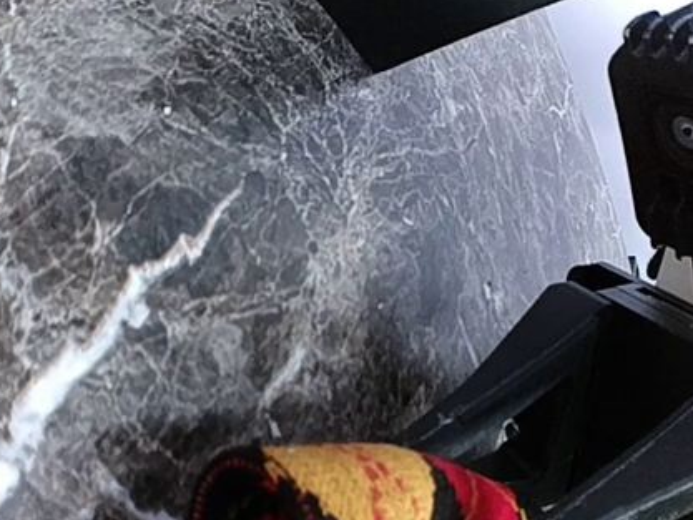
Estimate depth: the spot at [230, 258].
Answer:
4.2in
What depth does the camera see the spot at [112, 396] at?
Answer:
3.1in
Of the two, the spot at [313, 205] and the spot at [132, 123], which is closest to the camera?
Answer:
the spot at [132, 123]
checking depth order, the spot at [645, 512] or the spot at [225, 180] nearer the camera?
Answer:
the spot at [645, 512]
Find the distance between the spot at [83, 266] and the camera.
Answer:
3.2in
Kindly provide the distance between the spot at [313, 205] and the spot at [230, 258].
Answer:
1.2in
